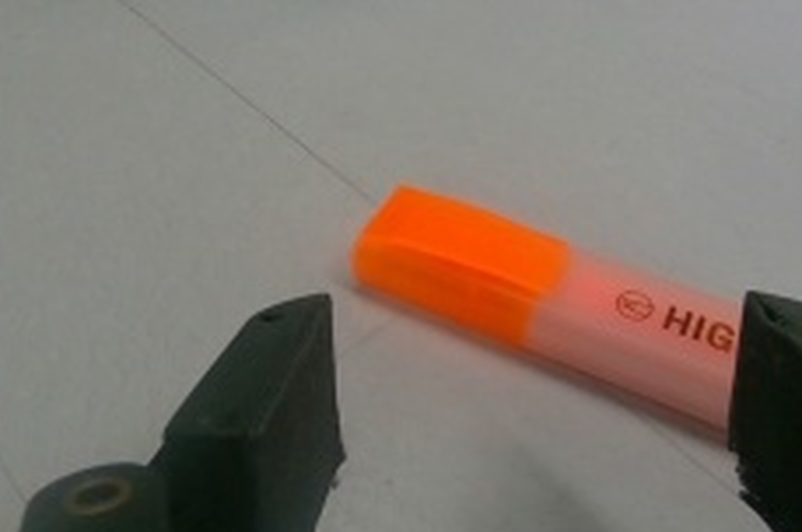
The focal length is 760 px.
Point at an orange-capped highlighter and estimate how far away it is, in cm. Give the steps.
Location: (635, 330)
Edges: (535, 351), (575, 250)
Apparent span = √((575 − 535)² + (351 − 250)²) = 109 px
Actual span ≈ 2.2 cm
Distance from the camera = focal length × actual span / apparent span = 760 × 2.2 / 109 = 15.3 cm
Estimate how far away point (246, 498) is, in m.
0.069
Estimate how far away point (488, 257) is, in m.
0.150
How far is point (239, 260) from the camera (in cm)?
16.8
